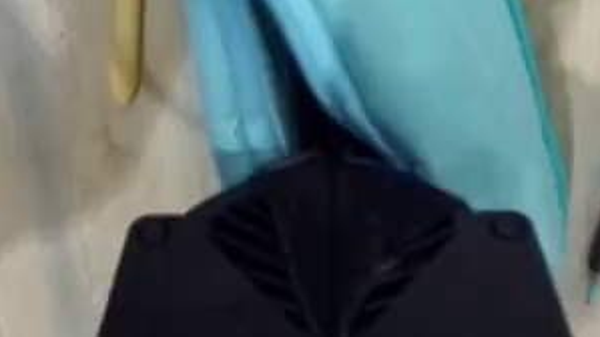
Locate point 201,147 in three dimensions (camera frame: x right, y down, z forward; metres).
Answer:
(-0.039, -0.009, 0.291)

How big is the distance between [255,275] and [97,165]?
168 mm

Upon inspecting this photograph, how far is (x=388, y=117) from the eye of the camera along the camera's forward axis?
198 mm

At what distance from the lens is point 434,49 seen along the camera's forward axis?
0.190 meters

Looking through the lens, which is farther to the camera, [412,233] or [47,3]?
[47,3]

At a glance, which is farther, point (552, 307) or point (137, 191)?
point (137, 191)

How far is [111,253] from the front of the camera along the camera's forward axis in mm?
327

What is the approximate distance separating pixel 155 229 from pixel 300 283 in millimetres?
37

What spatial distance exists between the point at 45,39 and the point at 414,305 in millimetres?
197

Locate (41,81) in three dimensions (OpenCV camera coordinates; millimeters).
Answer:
(-101, -35, 290)

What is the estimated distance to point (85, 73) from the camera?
285mm

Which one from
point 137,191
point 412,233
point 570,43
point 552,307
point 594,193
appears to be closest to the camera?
point 552,307

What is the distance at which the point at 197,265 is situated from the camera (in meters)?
0.158

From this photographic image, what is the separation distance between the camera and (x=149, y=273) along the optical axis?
0.157m

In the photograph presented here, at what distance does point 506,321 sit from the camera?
5.50 inches

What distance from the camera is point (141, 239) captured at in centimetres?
16.6

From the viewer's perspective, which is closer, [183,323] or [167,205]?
[183,323]

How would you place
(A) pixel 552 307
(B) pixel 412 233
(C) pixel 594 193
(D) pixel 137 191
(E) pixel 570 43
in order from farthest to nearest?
(D) pixel 137 191 → (C) pixel 594 193 → (E) pixel 570 43 → (B) pixel 412 233 → (A) pixel 552 307

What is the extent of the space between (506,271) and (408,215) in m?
0.026

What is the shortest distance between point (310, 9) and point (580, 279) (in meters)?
0.178

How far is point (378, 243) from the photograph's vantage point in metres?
0.163

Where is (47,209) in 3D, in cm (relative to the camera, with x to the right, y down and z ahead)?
(-10.8, 1.7, 32.1)

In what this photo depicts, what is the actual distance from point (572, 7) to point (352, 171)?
112mm
